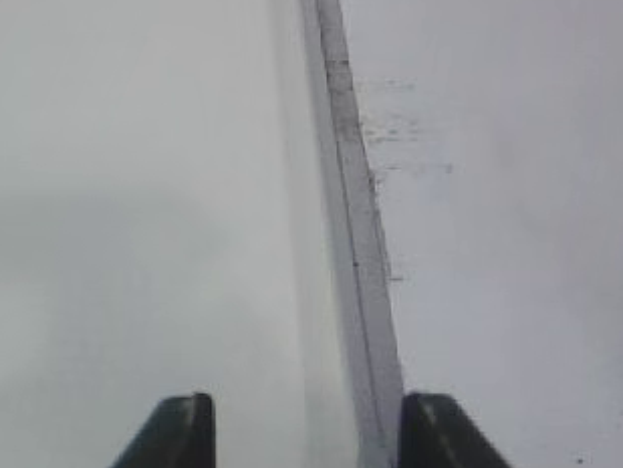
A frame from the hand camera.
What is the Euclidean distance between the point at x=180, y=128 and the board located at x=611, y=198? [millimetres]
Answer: 179 millimetres.
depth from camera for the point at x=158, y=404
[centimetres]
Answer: 34.1 centimetres.
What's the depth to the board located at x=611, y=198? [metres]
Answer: 0.385 metres.
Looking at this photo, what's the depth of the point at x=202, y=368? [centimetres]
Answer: 34.9 centimetres.
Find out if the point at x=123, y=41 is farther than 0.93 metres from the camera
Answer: No.
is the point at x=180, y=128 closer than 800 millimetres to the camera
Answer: Yes.
